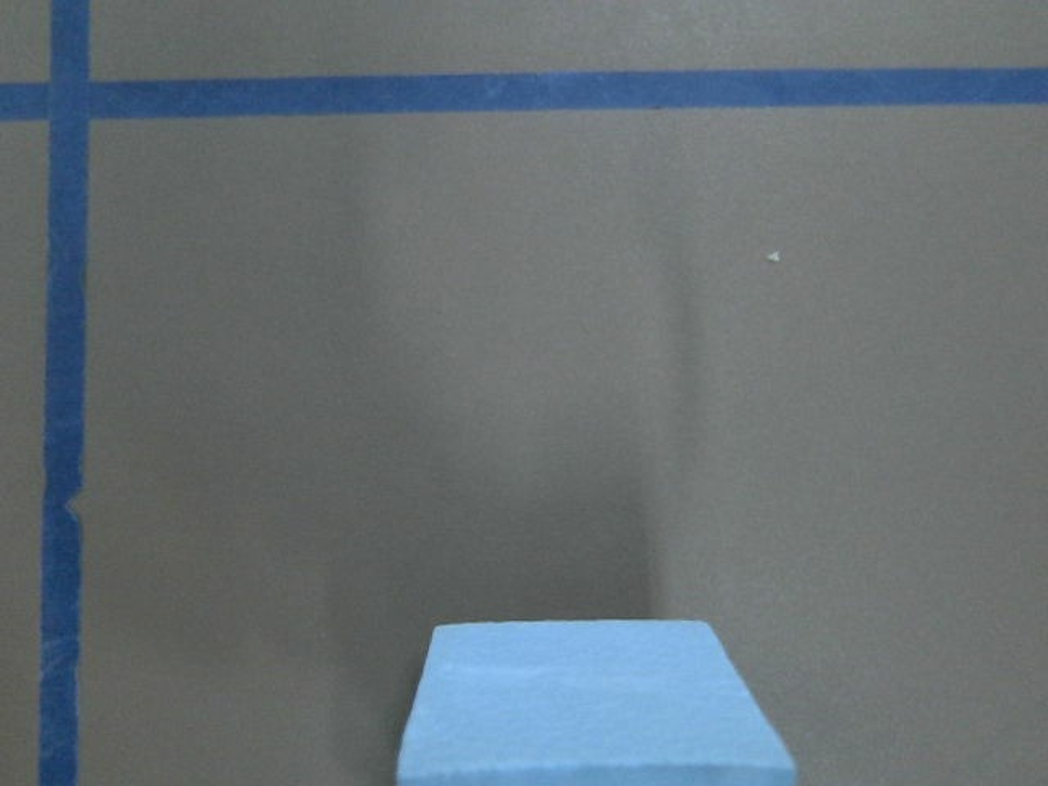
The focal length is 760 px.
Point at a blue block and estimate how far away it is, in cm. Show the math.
Location: (639, 703)
Opposite edges: (415, 703), (754, 703)
Apparent size = 754 - 415 = 339 px
Physical size ≈ 5.9 cm
Distance from the camera = focal length · physical size / apparent size = 760 · 5.9 / 339 = 13.2 cm
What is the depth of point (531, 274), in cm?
19.6
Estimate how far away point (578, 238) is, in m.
0.197
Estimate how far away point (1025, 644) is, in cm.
19.4
